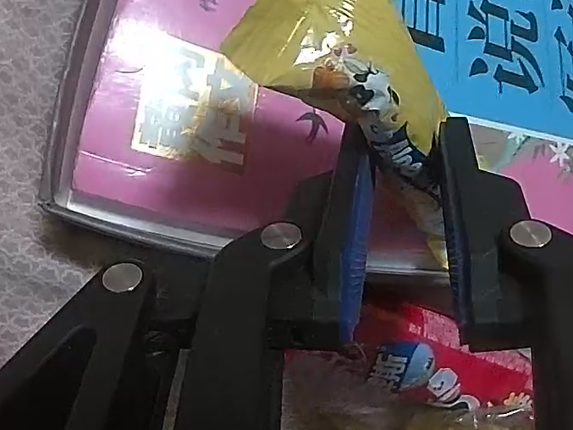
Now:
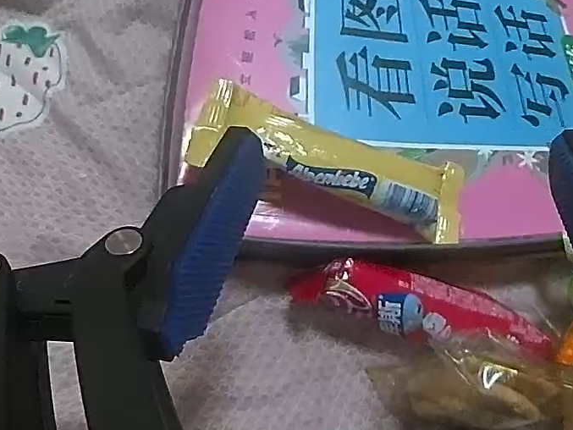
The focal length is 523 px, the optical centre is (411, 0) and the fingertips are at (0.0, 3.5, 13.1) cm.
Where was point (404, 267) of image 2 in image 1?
[418, 301]
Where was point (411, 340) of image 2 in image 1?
[404, 397]
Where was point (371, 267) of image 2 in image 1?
[381, 304]
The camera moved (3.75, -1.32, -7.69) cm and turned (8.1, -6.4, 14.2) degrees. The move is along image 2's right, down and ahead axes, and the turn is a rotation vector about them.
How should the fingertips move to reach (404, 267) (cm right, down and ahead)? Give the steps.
Match in image 1: (418, 301)
Lens distortion: noticeable, but triangulation still works here
With the camera's turn undone = (418, 301) rotated by (-8.1, 6.4, -14.2) degrees = (572, 394)
Disparity in x = 572 - 404 = 168 px
Pixels from centre = 572 - 411 = 161 px
Depth = (focal length · move right - pixels from centre · move ahead) / disparity = (523 · 3.75 - 161 · (-7.69)) / 168 = (1961.25 - (-1238.09)) / 168 = 3199.34 / 168 = 19.0 cm
Right of the camera ≈ -0.3 cm
Down from the camera ≈ 10.7 cm
From the fingertips = (right, down, depth) - fingertips = (-0.3, 10.7, 19.0) - (0.0, 3.5, 13.1) = (-0.3, 7.2, 5.9) cm
Is that point where the fingertips would close? no
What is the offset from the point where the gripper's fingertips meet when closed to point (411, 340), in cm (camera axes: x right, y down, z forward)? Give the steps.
Match in image 1: (404, 397)
Lens distortion: too large to triangulate
Estimated depth ≈ 17.0 cm
Right of the camera ≈ 0.0 cm
Down from the camera ≈ 13.0 cm
From the fingertips = (right, down, depth) - fingertips = (0.0, 13.0, 17.0) - (0.0, 3.5, 13.1) = (0.0, 9.5, 3.9) cm
Is that point where the fingertips would close? no
